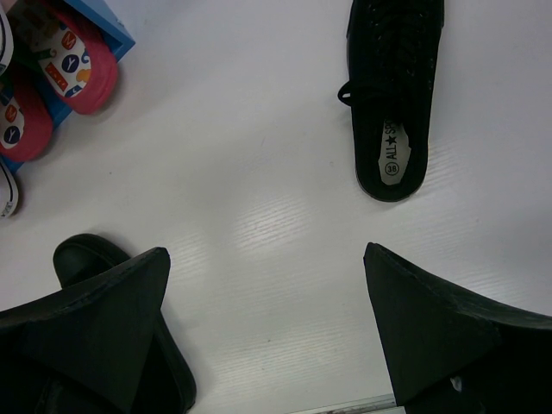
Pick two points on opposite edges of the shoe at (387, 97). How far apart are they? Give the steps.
True span ≈ 8.0 cm
Opposite edges: (339, 92), (431, 102)
Span in pixels = √((431 − 339)² + (102 − 92)²) = 93 px
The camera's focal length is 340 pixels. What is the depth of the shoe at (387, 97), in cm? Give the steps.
Depth = focal length × true span / span in pixels = 340 × 8.0 / 93 = 29.2 cm
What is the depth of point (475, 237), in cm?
31.9
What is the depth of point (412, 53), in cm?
28.4
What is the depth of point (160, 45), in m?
0.431
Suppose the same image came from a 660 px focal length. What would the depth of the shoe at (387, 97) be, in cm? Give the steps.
Depth = focal length × true span / span in pixels = 660 × 8.0 / 93 = 56.8 cm
